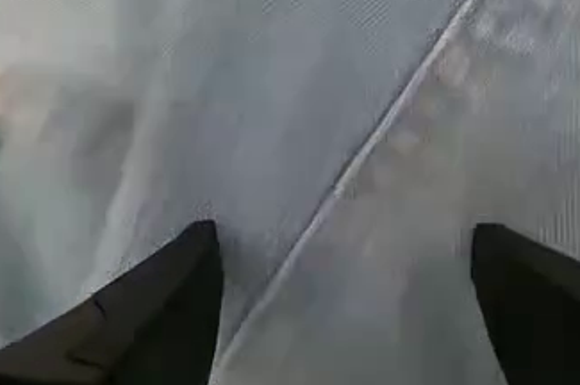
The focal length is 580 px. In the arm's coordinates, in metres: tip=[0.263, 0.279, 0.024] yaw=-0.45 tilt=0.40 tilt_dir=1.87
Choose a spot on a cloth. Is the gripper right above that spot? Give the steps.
Cloth: pixel (350, 41)
Where the gripper would land: (357, 246)
Gap right in the picture ≈ -0.002 m
Gap up in the picture ≈ 0.039 m
Picture right, in the arm's axes = (cos(yaw), sin(yaw)) = (cos(-0.45), sin(-0.45)) = (0.900, -0.435)
Picture up, in the arm's axes = (-sin(yaw), cos(yaw)) = (0.435, 0.900)
Move = gap right × picture right + gap up × picture up = -0.002 × (0.900, -0.435) + 0.039 × (0.435, 0.900) = (0.015, 0.036) m
New position = tip + move = (0.263, 0.279) + (0.015, 0.036) = (0.278, 0.315) m
Distance to move = √(0.015² + 0.036²) = 0.039 m
Lined up (within 0.02 m)? 0.039 ≥ 0.02, so no
